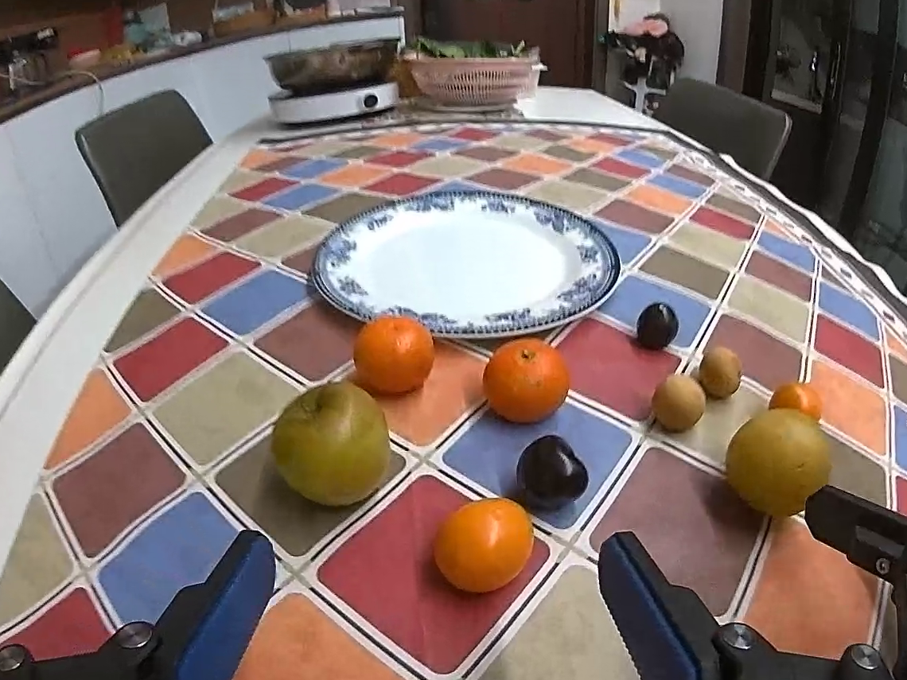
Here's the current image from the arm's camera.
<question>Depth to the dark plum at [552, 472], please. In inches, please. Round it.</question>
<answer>7 in.</answer>
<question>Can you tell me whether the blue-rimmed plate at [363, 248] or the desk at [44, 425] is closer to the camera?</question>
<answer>The desk.</answer>
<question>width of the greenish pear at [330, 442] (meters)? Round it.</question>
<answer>0.05 m.</answer>
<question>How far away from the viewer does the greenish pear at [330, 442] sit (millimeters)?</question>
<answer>177 mm.</answer>
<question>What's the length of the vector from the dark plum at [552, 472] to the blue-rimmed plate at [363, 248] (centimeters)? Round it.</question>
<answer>24 cm.</answer>
